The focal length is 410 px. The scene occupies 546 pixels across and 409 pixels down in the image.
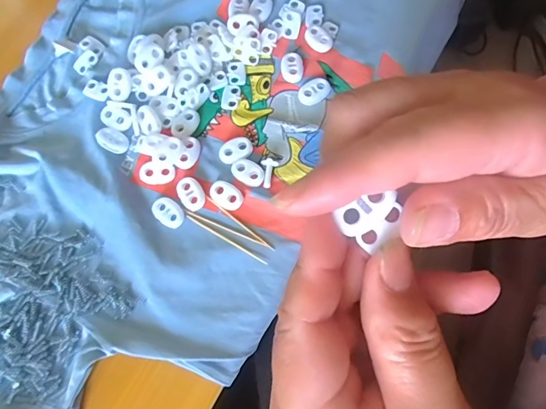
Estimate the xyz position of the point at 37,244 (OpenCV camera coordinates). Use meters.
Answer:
(-0.150, 0.025, 0.264)

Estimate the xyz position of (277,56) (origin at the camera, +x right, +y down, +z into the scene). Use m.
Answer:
(0.003, -0.106, 0.296)

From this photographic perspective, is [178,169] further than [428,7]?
No

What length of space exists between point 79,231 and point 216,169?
0.315ft

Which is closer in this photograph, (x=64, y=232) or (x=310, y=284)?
(x=310, y=284)

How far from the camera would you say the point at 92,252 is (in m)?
0.26

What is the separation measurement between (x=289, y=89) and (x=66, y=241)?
177 mm

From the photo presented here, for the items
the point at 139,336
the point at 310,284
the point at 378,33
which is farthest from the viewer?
the point at 378,33

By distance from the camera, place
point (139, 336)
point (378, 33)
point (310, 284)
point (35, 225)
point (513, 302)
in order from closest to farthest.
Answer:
point (310, 284) → point (513, 302) → point (139, 336) → point (35, 225) → point (378, 33)

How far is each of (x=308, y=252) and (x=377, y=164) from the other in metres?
0.04

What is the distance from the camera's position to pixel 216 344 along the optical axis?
241 mm

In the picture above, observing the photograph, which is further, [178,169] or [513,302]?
[178,169]

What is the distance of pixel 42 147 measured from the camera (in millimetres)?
282

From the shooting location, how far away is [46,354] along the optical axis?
243 mm

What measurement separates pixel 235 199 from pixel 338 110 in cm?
13.9

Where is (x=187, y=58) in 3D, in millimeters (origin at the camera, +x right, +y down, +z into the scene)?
(-59, -102, 288)

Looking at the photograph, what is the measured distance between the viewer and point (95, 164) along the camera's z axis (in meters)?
0.27

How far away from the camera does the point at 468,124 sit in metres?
0.12

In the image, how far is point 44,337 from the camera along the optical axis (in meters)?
0.25

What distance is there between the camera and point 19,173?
279 millimetres

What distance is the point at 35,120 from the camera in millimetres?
290

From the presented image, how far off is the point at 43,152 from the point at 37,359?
5.11 inches

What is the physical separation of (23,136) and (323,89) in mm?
208
